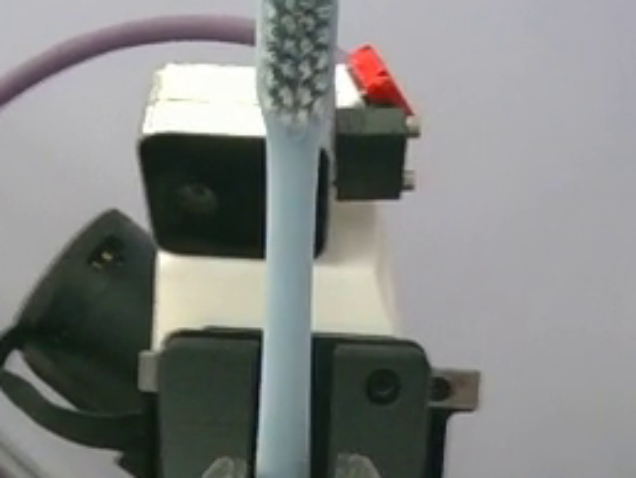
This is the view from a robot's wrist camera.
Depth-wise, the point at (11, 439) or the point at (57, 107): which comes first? the point at (57, 107)
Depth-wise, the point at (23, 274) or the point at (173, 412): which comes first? the point at (173, 412)
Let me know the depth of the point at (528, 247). 63.3 cm
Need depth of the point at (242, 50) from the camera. 56.1 cm
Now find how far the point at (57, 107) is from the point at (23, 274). 11.4 cm
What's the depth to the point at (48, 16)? 57.4 cm
